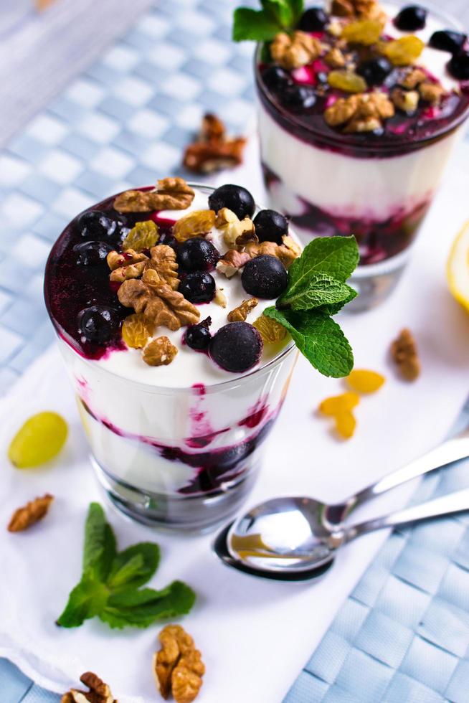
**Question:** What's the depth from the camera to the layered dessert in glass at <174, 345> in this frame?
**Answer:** 363 millimetres, roughly.

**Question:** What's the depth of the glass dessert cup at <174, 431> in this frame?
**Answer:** 374 millimetres, roughly.

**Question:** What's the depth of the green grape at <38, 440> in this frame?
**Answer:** 444 millimetres, roughly.

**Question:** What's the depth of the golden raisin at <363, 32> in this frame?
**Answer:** 468 millimetres, roughly.

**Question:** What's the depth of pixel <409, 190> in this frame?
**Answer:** 460 millimetres, roughly.

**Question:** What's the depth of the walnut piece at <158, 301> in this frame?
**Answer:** 363 millimetres, roughly.

